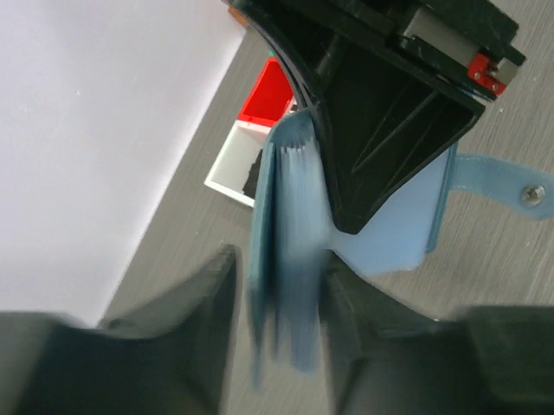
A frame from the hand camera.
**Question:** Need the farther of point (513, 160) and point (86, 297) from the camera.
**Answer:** point (86, 297)

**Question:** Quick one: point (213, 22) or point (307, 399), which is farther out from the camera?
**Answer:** point (213, 22)

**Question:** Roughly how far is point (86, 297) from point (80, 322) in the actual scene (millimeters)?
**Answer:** 59 millimetres

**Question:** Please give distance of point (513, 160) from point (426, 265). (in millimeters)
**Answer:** 156 millimetres

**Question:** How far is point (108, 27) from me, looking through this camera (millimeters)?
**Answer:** 675 millimetres

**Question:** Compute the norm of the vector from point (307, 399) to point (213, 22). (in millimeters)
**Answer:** 749 millimetres

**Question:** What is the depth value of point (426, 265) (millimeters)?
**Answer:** 440 millimetres

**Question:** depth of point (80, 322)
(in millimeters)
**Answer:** 792 millimetres

